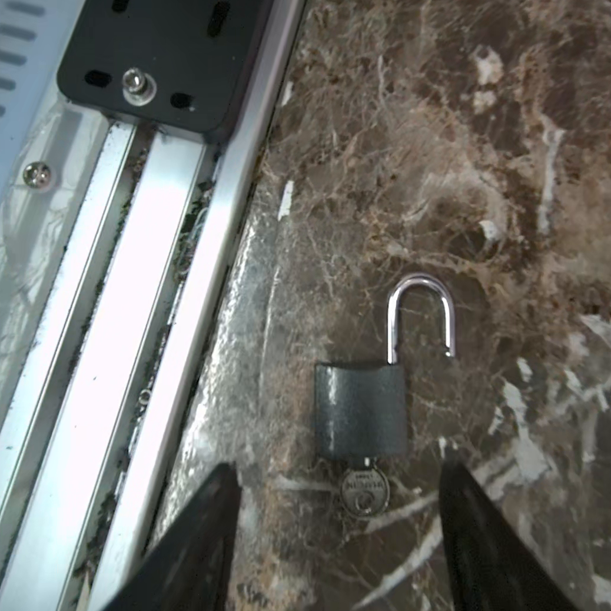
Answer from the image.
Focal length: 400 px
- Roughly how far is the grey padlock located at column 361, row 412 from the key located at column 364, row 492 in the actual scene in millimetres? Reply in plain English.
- Measured point to point, the grey padlock located at column 361, row 412 and the key located at column 364, row 492 are 28mm apart.
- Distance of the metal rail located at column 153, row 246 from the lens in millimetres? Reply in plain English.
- The estimated depth of the metal rail located at column 153, row 246 from the camera is 153mm.
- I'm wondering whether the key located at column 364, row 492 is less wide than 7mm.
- No
